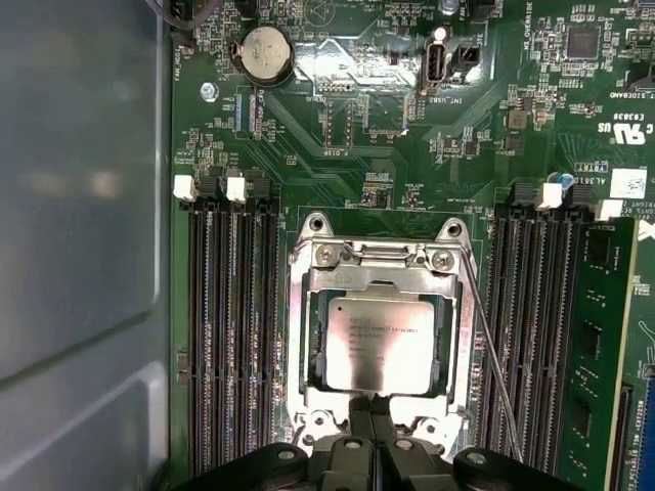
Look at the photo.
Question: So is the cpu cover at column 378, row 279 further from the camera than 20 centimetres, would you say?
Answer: No.

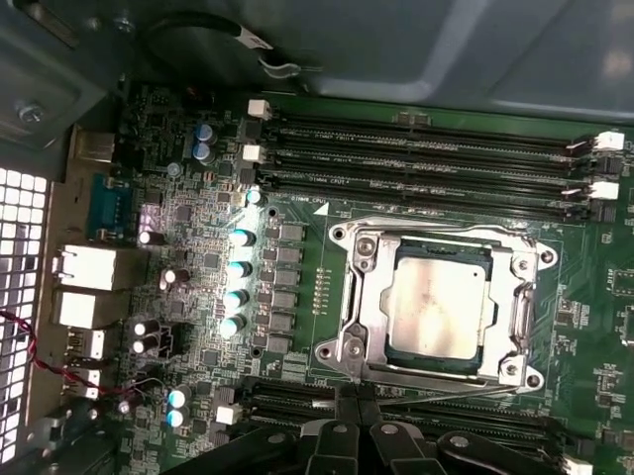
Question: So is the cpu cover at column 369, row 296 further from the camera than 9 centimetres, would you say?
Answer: Yes.

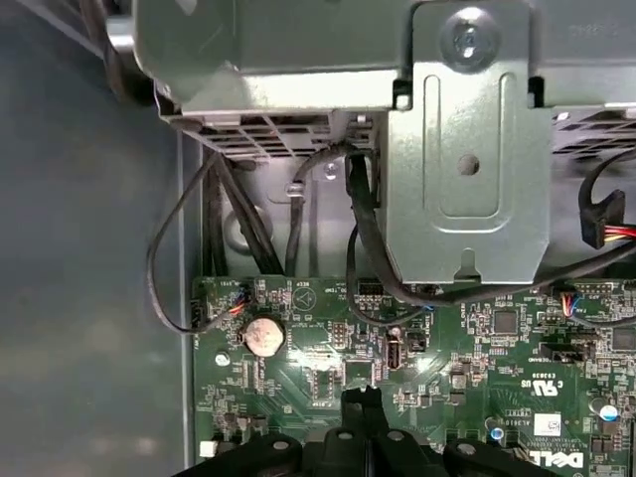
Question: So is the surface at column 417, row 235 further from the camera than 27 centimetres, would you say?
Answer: No.

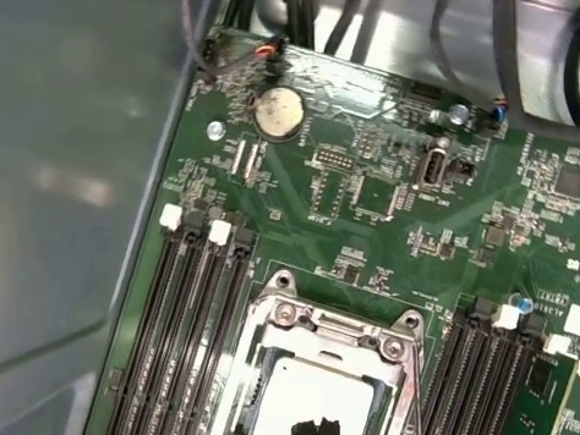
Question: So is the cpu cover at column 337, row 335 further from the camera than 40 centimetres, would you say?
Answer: No.

